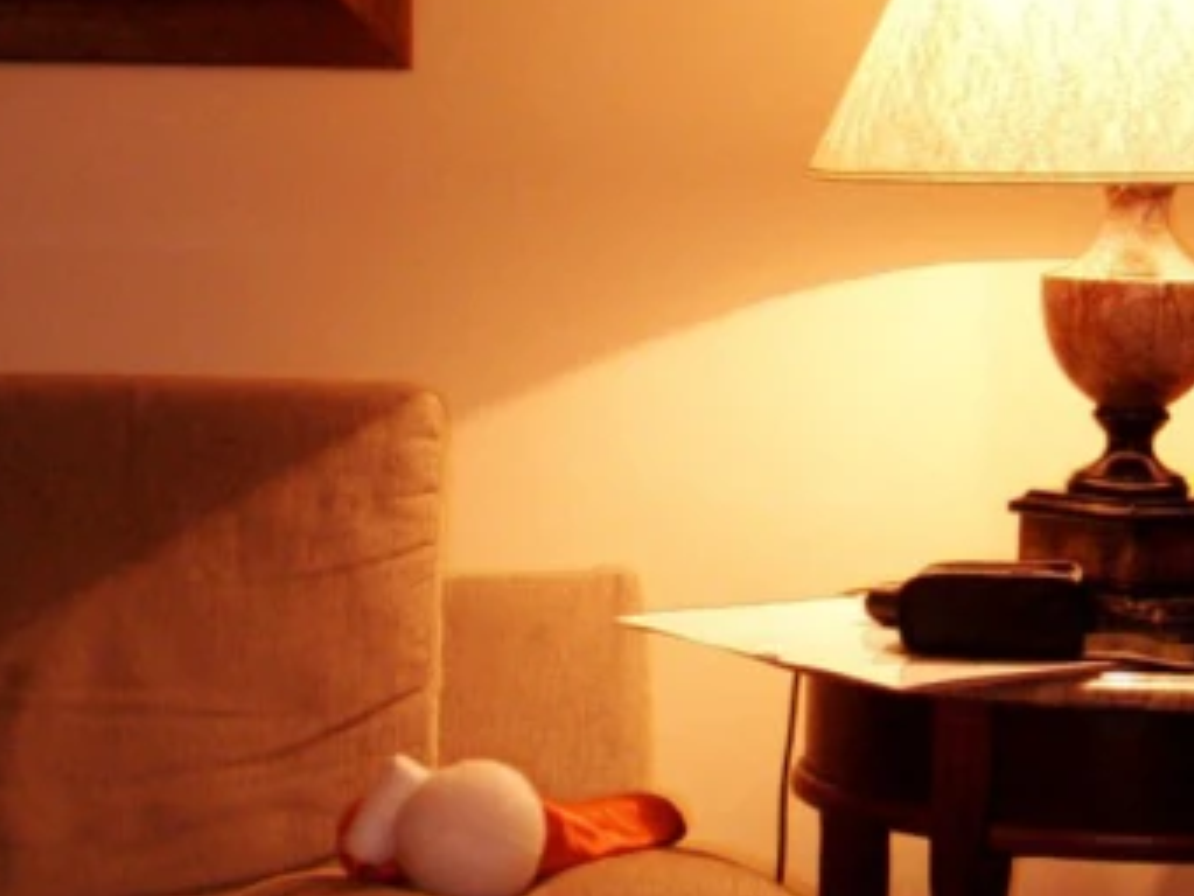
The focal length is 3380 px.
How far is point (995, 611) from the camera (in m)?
2.115
